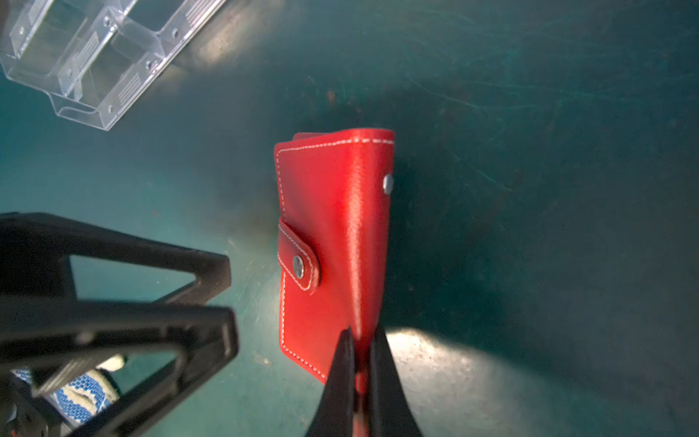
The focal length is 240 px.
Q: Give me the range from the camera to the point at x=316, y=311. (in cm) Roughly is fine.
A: 11 centimeters.
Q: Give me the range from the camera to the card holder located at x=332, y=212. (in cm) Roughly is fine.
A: 9 centimeters.
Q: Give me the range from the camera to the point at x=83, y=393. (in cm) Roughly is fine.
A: 23 centimeters.
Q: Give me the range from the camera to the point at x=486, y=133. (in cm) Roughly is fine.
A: 11 centimeters.
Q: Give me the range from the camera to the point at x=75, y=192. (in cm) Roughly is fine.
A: 25 centimeters.
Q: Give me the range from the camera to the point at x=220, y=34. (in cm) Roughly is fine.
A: 17 centimeters.
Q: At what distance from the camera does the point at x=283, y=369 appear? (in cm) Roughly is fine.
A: 16 centimeters.
